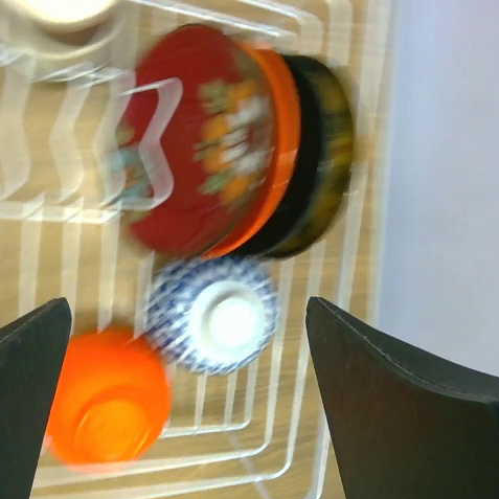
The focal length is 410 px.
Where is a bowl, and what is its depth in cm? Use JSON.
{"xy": [213, 309], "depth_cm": 30.8}
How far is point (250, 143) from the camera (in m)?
0.244
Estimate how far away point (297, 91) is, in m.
0.247
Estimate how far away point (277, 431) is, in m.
0.432
